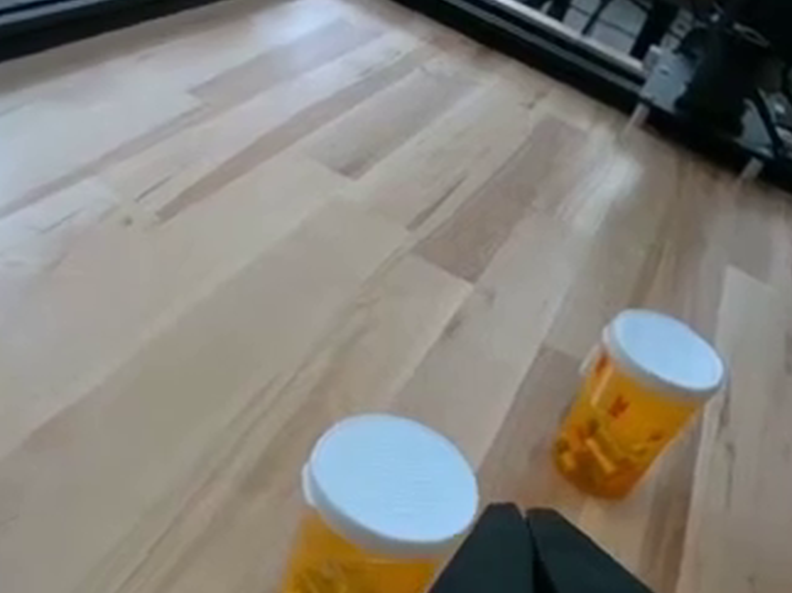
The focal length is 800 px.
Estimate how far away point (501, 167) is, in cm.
53.0
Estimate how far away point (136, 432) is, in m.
0.272
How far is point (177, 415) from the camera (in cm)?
28.3
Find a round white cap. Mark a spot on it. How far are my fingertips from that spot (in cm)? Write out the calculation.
Where the fingertips would meet: at (532, 552), depth ≈ 11.0 cm
Round white cap: at (658, 349), depth ≈ 29.5 cm
Forward = object depth - fingertip depth = 29.5 - 11.0 = 18.5 cm
Right of the fingertips ≈ 6.4 cm
Down from the fingertips ≈ -4.3 cm
Straight-line distance = √(forward² + right² + down²) = √(18.5² + 6.4² + (-4.3)²) = 20.0 cm
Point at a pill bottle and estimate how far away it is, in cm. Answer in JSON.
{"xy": [391, 496], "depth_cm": 19.9}
